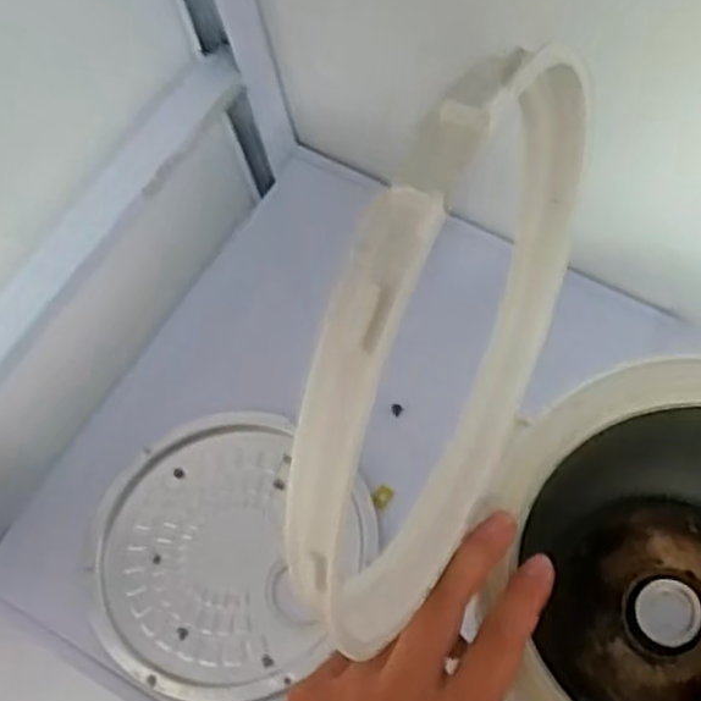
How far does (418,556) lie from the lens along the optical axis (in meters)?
0.337

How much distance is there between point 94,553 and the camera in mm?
586

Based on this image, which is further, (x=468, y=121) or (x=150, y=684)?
(x=150, y=684)

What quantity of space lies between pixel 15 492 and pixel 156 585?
122 mm

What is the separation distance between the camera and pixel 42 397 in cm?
62.2

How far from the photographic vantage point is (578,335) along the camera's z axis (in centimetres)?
59.5

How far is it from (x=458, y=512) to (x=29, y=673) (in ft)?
2.066

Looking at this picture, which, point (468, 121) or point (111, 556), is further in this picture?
point (111, 556)

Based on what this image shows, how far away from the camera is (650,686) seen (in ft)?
1.385

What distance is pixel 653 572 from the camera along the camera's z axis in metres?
0.451

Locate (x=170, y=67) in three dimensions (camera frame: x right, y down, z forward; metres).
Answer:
(-0.119, -0.189, 0.626)

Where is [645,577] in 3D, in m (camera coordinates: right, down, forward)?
(0.158, 0.121, 0.451)

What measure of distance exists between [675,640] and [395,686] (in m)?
0.184

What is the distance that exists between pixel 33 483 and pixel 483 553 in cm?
38.0

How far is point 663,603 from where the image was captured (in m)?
0.434

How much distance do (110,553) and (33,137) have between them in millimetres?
265

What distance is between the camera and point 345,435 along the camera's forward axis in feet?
0.648

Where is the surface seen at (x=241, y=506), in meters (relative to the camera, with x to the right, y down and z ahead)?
(-0.071, 0.103, 0.584)

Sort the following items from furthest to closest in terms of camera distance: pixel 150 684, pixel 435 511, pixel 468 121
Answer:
pixel 150 684 > pixel 435 511 > pixel 468 121

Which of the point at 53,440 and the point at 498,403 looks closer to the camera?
the point at 498,403

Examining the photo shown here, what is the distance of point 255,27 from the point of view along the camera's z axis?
0.598 meters

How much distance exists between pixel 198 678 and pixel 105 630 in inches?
2.56

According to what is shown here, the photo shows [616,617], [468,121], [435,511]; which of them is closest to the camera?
[468,121]
